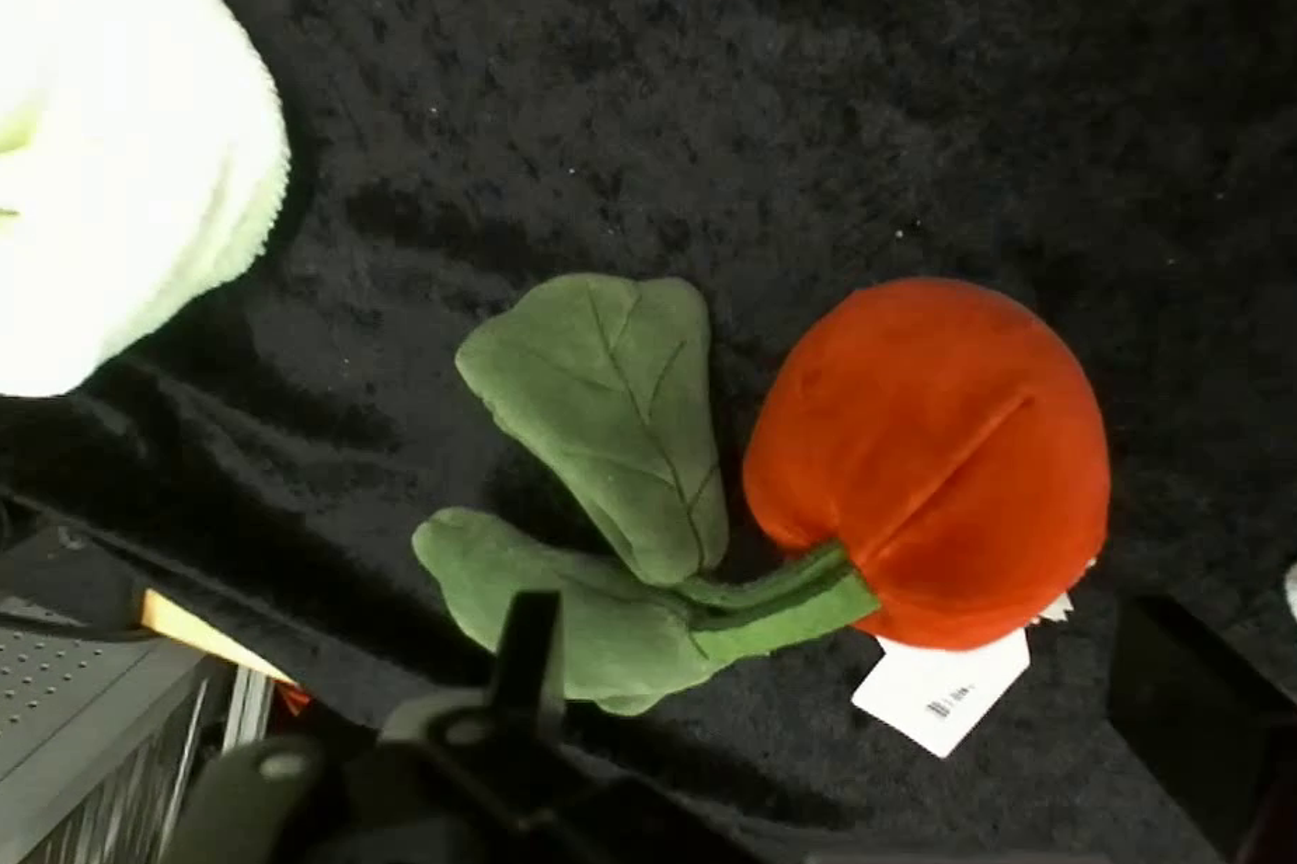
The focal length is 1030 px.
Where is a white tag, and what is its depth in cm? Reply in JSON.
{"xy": [931, 689], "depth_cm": 29.6}
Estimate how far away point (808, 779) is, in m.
0.31
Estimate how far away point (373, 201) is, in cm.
27.1
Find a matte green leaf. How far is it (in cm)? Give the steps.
Location: (582, 366)
Edges: (532, 289), (723, 495)
Apparent size = √((723 − 532)² + (495 − 289)²) = 281 px
Actual size ≈ 6.7 cm
Distance = focal length × actual size ÷ apparent size = 1030 × 6.7 ÷ 281 = 24.6 cm
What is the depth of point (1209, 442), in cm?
25.8
